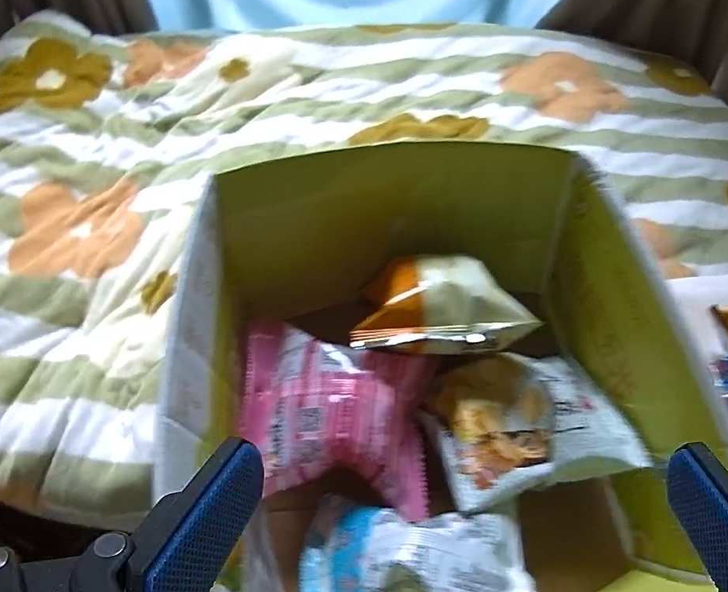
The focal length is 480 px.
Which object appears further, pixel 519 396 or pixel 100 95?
pixel 100 95

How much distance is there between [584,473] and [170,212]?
2.228ft

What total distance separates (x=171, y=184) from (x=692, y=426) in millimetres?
784

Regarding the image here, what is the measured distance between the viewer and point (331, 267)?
0.339 metres

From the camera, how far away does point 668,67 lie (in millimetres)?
1013

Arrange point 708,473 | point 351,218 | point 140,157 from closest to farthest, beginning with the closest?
point 708,473, point 351,218, point 140,157

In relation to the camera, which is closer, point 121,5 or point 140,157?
point 140,157

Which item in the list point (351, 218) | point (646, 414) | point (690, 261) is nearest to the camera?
point (646, 414)

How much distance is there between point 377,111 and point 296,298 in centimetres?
62.5

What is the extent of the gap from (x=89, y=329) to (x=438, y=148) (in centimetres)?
54.0

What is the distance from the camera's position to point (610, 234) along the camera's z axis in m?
0.269

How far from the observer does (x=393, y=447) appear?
0.253 m

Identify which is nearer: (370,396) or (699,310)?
(370,396)

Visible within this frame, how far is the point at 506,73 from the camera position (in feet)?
3.059

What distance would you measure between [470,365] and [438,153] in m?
0.135

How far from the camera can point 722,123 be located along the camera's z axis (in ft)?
2.811

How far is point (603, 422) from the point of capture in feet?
0.822

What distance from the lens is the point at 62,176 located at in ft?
2.303

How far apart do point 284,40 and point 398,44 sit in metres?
0.257

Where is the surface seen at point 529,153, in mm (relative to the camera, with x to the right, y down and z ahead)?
(106, -95, 293)

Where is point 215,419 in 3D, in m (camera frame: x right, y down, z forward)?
(-0.082, 0.065, 0.246)

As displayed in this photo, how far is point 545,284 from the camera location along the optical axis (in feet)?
1.163

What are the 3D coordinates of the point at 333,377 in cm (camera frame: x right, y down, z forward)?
(-1.8, 4.5, 26.8)
